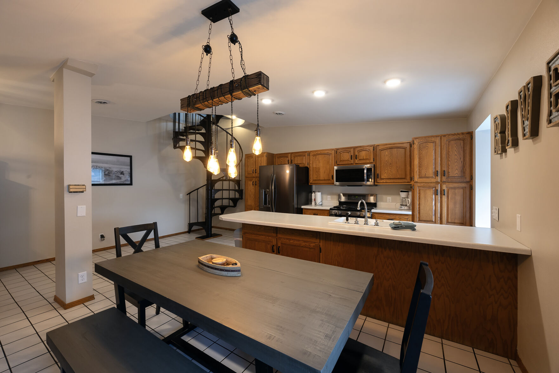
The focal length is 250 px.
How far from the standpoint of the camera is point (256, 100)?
370cm

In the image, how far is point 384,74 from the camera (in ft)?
8.69

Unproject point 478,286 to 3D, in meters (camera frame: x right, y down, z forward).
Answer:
(1.59, 0.80, 2.01)

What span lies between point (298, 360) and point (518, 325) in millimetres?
2035

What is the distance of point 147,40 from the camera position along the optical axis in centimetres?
214

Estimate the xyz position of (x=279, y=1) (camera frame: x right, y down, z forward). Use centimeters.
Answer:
(0, -124, 168)

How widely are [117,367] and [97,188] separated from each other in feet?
15.2

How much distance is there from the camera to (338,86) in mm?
3025

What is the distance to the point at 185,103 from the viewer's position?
225 centimetres

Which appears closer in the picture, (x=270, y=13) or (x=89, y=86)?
(x=270, y=13)

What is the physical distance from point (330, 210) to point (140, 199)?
411 cm

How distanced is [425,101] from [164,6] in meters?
3.27

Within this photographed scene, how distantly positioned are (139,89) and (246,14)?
2.17 meters

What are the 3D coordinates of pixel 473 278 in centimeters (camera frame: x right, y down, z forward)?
(156, 74, 202)

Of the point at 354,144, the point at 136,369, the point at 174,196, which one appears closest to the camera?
the point at 136,369

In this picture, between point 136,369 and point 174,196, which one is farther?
point 174,196

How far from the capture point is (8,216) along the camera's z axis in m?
3.88

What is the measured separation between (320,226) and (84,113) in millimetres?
2864

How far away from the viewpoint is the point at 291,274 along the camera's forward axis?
5.50ft

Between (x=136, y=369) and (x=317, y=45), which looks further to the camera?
(x=317, y=45)

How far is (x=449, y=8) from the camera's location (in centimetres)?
165

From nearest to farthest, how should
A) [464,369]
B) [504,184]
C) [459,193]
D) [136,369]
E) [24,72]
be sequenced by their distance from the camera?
[136,369], [464,369], [504,184], [24,72], [459,193]

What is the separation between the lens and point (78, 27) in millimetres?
1979
